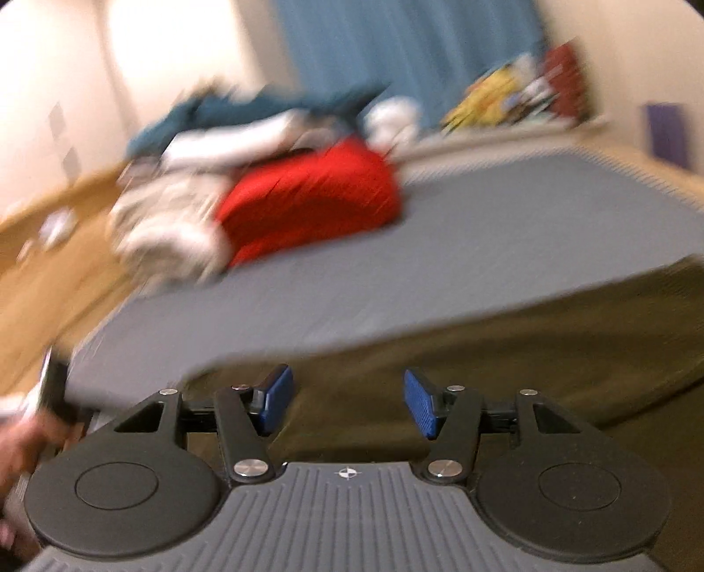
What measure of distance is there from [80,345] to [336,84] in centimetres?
189.4

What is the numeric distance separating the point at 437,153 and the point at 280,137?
67.3 cm

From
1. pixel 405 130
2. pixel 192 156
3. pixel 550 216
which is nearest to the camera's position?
pixel 550 216

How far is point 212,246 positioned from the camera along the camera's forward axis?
39.99 inches

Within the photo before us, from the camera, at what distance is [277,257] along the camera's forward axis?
3.365 feet

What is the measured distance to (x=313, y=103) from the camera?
935 millimetres

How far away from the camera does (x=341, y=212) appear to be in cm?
88.0

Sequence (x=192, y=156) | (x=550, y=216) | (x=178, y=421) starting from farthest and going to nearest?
1. (x=192, y=156)
2. (x=550, y=216)
3. (x=178, y=421)

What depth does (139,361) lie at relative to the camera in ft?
2.385

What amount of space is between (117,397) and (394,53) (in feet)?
6.669

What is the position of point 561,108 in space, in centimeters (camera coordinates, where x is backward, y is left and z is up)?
(-101.9, -89.5, 78.7)

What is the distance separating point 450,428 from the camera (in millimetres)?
72

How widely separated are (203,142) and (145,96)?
0.876 metres

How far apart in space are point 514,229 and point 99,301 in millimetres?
1445

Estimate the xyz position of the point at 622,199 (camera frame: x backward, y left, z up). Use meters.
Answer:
(-0.592, -0.686, 0.241)

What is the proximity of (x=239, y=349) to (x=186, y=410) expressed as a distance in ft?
1.856

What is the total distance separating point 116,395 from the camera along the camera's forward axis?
61.3 centimetres

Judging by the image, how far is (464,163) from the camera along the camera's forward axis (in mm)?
1227

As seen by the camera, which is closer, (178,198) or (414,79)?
(178,198)

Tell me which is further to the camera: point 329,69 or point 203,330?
point 329,69

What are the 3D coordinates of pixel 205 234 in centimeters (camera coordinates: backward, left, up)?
(-102.3, 47.8, 20.5)

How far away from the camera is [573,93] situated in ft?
2.979

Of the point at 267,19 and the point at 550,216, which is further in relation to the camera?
the point at 267,19
